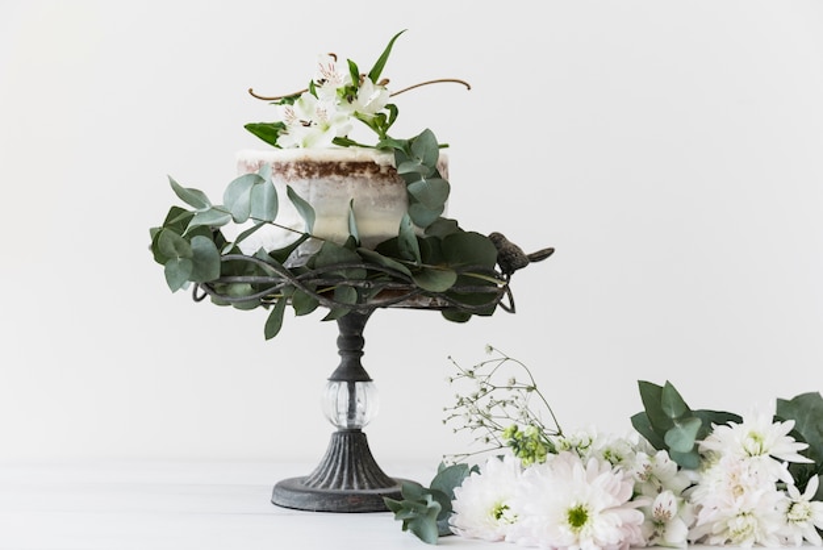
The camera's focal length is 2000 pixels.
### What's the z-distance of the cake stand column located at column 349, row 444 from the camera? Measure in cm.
156.5

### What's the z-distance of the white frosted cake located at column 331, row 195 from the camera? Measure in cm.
148.2

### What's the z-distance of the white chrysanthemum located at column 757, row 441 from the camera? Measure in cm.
141.7

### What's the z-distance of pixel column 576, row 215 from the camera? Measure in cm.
201.8

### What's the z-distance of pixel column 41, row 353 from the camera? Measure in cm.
198.6

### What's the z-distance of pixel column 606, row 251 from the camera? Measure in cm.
202.1

